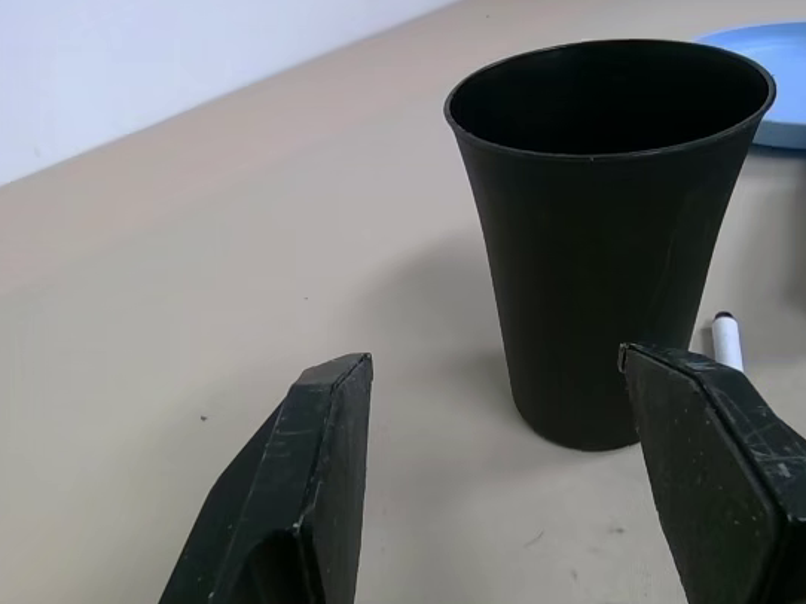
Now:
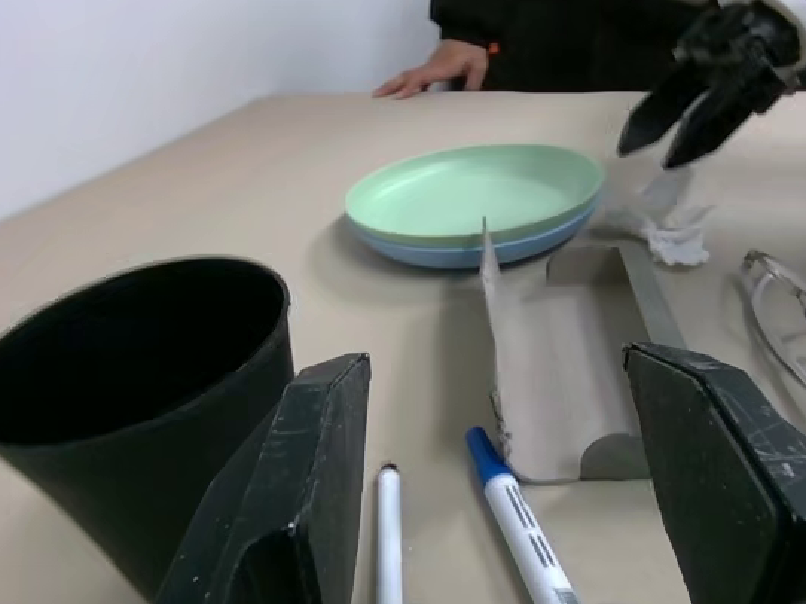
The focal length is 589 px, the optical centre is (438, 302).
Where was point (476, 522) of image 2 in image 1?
out of view
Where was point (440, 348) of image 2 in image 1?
[794, 224]
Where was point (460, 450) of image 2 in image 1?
out of view
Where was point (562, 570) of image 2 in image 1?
out of view
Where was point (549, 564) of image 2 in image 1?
out of view
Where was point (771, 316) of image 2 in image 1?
out of view
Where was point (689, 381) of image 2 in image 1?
on the gripper
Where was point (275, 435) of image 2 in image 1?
on the gripper
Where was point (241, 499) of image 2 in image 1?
on the gripper
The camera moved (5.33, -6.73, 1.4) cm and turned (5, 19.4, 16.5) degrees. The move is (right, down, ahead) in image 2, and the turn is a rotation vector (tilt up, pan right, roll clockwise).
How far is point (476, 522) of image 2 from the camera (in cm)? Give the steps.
Same point in image 1: out of view, so can't triangulate
Depth by eye ≈ 21.9 cm
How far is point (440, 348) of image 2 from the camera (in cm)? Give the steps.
Same point in image 1: (794, 224)
Lens distortion: small
Corrected for the turn = (794, 224) rotated by (-5, -19.4, -16.5) degrees = (536, 223)
Disparity in y = 223 - 348 = -125 px
Pixels from centre = 223 - 302 = -79 px
Depth = (focal length * move down - pixels from centre * move ahead) / disparity = (589 * (-6.73) - (-79) * 1.4) / (-125) = (-3963.97 - (-110.6)) / (-125) = -3853.37 / (-125) = 30.8 cm
